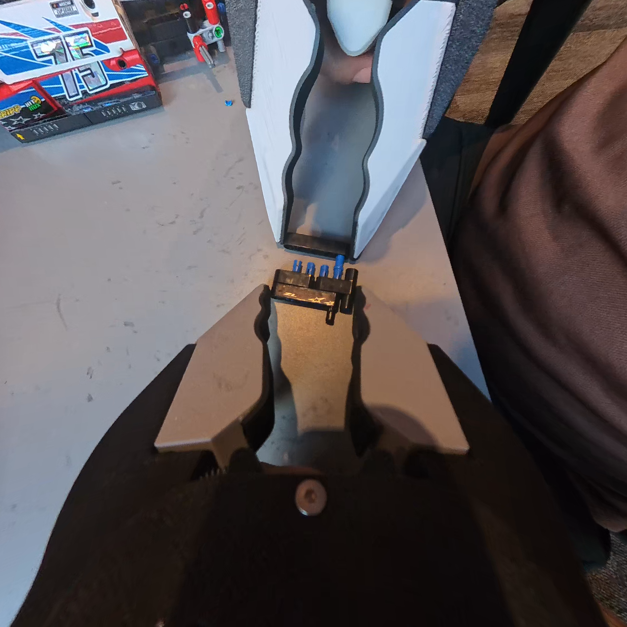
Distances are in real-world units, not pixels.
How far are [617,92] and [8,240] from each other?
368 mm

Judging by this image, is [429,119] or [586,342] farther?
[586,342]

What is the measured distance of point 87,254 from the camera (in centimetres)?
16.0

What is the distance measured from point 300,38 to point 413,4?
0.04 m

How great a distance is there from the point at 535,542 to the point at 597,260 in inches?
6.35

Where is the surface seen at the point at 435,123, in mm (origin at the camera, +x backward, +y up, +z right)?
(-111, 80, 51)

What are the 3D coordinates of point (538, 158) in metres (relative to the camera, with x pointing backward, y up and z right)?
(-0.176, 0.103, 0.150)

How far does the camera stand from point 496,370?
0.683 feet

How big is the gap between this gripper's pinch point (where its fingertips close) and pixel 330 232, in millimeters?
39

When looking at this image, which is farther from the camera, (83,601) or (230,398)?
(230,398)

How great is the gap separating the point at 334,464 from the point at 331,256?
0.373ft

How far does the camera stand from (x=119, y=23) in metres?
0.15

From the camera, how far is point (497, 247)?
19.2 cm

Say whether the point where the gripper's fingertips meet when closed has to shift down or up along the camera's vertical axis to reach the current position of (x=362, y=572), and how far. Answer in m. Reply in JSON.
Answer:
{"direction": "down", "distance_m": 0.056}

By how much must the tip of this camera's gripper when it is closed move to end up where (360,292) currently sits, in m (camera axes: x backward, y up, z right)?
(0.028, -0.005, 0.022)

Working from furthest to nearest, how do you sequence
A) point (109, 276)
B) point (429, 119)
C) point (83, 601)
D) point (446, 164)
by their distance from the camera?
point (446, 164)
point (109, 276)
point (429, 119)
point (83, 601)

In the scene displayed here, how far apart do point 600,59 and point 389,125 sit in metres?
1.72

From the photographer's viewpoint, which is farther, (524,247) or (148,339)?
(524,247)

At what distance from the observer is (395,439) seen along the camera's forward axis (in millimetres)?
64

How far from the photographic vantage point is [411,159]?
0.12m

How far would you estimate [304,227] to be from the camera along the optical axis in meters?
0.16

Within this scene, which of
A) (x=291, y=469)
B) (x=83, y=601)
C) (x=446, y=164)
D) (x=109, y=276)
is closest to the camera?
(x=83, y=601)

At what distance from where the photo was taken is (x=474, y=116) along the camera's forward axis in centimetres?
100.8

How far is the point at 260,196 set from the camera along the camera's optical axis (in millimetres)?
170

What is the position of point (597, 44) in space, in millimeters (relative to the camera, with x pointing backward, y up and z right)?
(-1061, 1084, 1144)

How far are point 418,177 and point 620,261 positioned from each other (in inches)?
4.51

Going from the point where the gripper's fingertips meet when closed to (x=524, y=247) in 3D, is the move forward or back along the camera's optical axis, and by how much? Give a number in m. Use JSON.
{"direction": "forward", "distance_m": 0.021}
